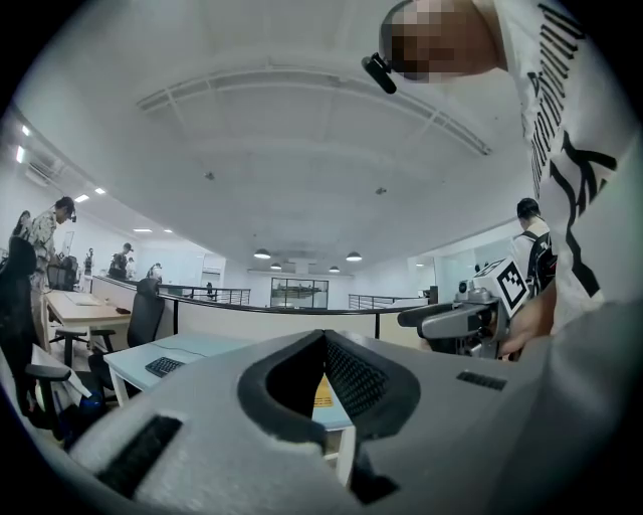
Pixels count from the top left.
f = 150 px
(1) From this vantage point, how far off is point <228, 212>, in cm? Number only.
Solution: 396.5
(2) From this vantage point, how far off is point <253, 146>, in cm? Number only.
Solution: 227.3
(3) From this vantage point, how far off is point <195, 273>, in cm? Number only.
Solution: 471.9
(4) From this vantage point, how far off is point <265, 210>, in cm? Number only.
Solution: 416.3
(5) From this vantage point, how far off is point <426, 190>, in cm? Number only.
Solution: 312.8
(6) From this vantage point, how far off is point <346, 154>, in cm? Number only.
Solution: 251.7
